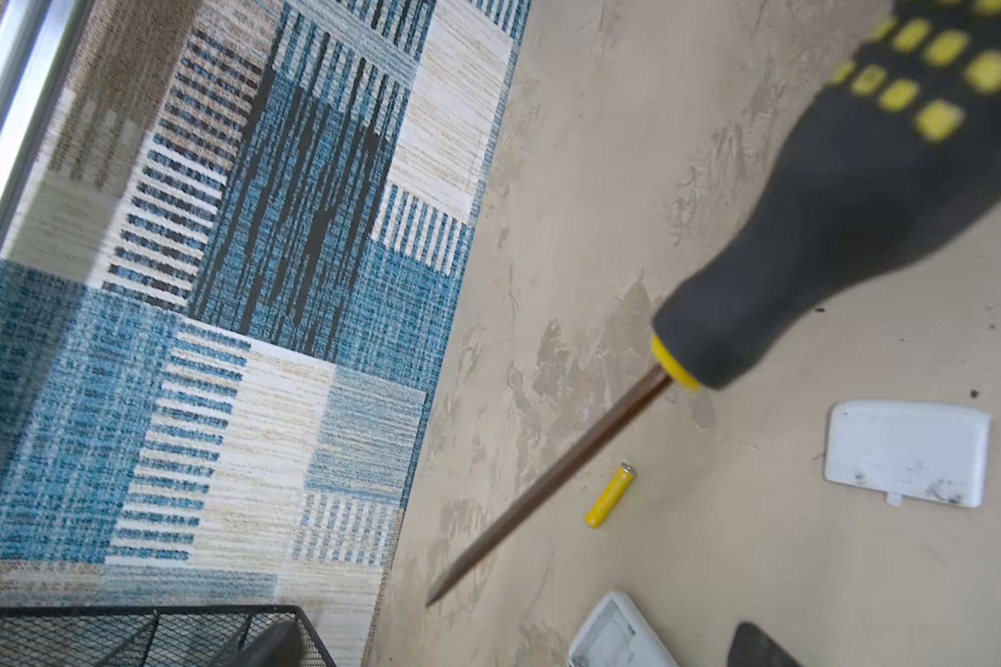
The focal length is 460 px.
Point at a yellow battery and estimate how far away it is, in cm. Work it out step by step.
Pixel: (625, 476)
Endpoints: (590, 526), (630, 466)
Span in the image = sqrt((630 - 590)^2 + (526 - 466)^2) = 72 px
Actual span: about 4.4 cm
Depth = focal length * actual span / span in the image = 460 * 4.4 / 72 = 28.1 cm
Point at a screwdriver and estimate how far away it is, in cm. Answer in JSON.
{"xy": [980, 80], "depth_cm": 5.1}
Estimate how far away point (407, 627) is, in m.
0.444
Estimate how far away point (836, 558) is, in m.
0.191
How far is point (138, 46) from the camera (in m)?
0.406
